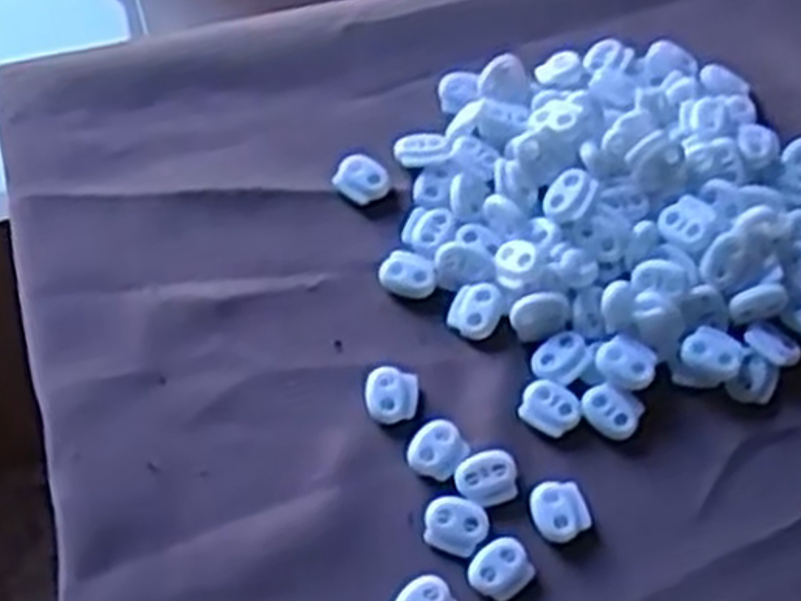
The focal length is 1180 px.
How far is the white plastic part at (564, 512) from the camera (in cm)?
41.7
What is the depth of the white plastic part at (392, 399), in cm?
43.6
